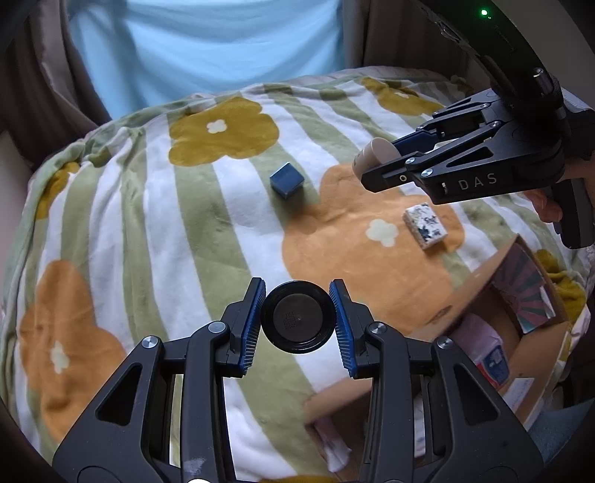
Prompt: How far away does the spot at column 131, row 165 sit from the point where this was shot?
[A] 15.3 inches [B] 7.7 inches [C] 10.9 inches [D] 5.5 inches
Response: [A] 15.3 inches

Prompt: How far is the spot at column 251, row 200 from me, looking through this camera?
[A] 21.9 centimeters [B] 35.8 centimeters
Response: [B] 35.8 centimeters

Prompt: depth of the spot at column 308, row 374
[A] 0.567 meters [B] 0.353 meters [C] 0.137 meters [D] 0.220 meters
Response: [D] 0.220 meters

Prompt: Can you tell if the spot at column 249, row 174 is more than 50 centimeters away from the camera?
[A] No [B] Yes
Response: [A] No

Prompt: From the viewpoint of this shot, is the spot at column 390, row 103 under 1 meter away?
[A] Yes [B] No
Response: [A] Yes

